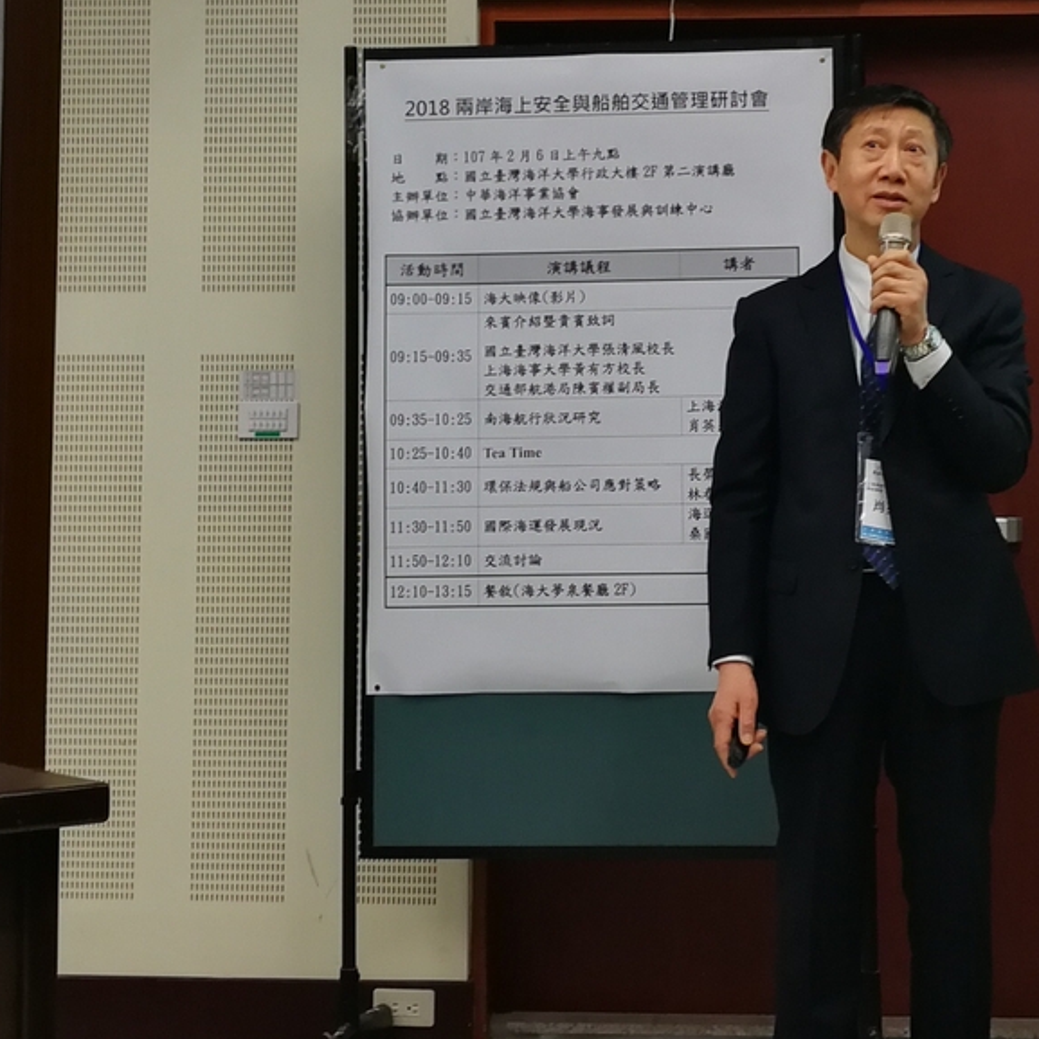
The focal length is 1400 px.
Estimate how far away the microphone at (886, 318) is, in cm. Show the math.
Opposite edges: (898, 211), (882, 365)
Physical size across the view ≈ 21.3 cm
Size in pixels = sqrt((898 - 882)^2 + (365 - 211)^2) = 155 px
Depth = focal length * physical size / size in pixels = 1400 * 21.3 / 155 = 192.4 cm
